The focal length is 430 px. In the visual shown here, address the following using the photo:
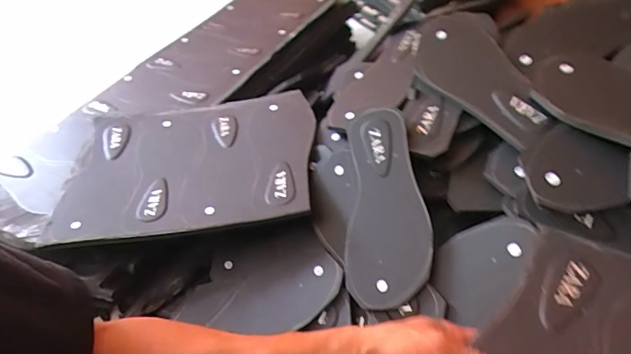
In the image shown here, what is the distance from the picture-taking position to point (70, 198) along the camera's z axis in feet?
1.931

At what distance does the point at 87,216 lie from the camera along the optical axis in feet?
1.856

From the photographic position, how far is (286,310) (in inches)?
20.46

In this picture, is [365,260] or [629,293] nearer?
[629,293]

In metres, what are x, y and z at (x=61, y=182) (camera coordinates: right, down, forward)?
(-0.373, 0.007, 0.630)

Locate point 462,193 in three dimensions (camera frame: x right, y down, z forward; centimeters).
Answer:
(18.2, 2.1, 53.2)

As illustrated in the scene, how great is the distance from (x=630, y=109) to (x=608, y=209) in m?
0.142

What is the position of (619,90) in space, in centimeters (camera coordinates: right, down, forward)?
(35.7, -10.2, 50.6)

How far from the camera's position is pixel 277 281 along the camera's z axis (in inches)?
21.72

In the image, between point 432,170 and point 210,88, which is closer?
point 432,170

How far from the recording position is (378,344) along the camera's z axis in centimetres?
34.5

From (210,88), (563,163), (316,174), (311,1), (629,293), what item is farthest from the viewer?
(311,1)

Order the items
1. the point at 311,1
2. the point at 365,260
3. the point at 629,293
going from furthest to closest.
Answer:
the point at 311,1
the point at 365,260
the point at 629,293

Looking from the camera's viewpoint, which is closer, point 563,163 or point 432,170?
point 563,163

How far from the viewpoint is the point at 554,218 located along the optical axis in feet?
1.470

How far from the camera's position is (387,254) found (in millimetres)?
504

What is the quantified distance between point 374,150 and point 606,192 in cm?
25.1

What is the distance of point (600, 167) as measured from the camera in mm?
441

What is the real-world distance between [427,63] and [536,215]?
275 mm

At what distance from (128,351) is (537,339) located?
32.8 cm

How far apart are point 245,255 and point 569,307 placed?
1.332 ft

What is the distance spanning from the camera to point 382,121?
0.557 m

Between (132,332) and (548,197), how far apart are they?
41.7 cm
